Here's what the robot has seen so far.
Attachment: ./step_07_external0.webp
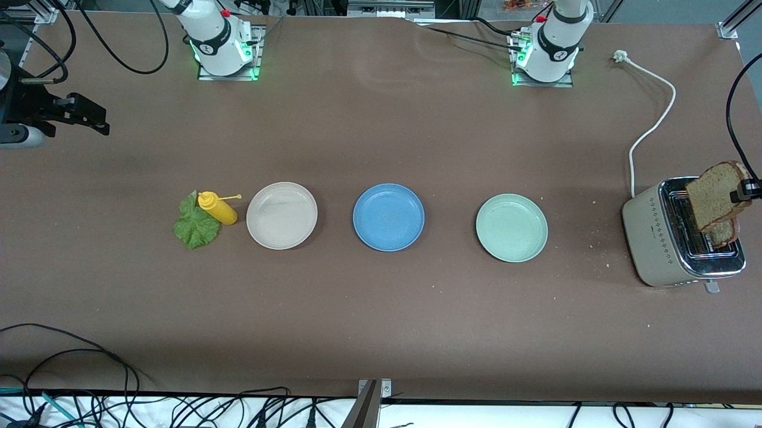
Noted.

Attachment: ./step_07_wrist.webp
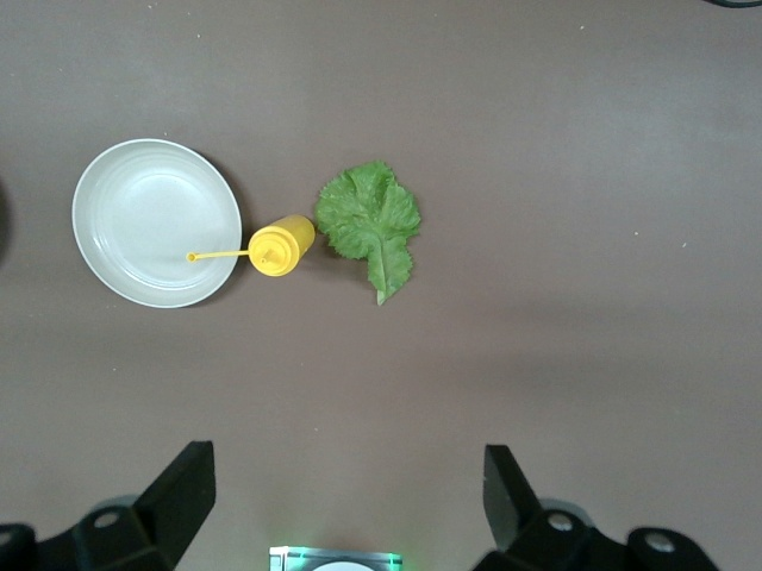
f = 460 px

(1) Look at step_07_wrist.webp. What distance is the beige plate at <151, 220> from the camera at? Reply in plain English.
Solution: 56 cm from the camera.
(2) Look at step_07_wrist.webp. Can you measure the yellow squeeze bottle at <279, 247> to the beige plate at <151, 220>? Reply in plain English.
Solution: Around 24 cm.
